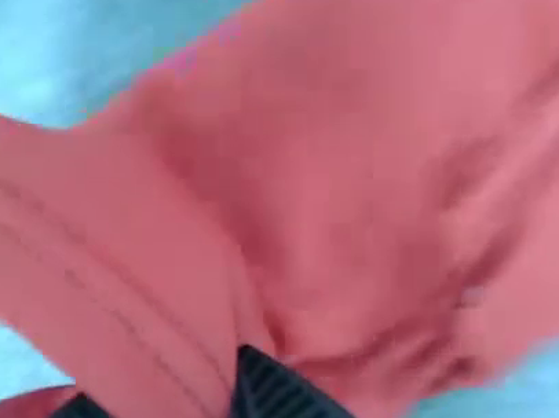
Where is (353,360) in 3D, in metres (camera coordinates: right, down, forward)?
(0.022, 0.046, 0.187)

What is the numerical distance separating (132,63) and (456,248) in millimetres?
113

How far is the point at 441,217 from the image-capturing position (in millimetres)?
184

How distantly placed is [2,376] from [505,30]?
0.637 ft

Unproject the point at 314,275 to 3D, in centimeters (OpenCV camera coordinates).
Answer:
(1.0, 1.9, 18.0)

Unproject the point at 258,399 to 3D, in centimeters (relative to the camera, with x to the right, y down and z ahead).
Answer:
(-0.4, 3.4, 10.8)

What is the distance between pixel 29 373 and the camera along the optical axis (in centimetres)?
20.9

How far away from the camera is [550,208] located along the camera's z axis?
182mm

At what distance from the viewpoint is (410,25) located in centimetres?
17.7

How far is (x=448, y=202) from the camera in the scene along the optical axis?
18.4 cm

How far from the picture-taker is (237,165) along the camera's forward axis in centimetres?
17.6

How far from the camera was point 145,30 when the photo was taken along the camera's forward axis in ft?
0.629

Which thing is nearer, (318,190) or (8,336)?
(318,190)

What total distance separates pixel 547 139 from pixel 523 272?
3.8 cm

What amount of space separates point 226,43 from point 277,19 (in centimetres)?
1.6

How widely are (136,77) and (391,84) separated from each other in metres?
0.077

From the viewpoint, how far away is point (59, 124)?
0.642ft

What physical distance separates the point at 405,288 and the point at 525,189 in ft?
0.142

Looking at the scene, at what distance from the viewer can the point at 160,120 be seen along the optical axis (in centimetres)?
17.2

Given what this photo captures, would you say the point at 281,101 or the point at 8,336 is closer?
the point at 281,101

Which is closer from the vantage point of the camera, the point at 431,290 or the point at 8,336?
the point at 431,290
